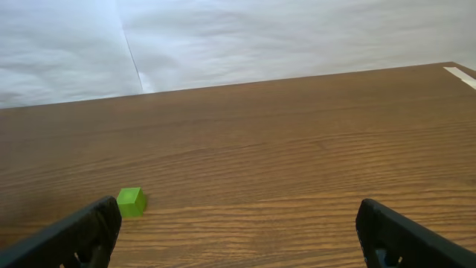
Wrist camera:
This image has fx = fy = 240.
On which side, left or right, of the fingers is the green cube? left
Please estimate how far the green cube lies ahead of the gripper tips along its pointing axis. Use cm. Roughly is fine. ~13 cm
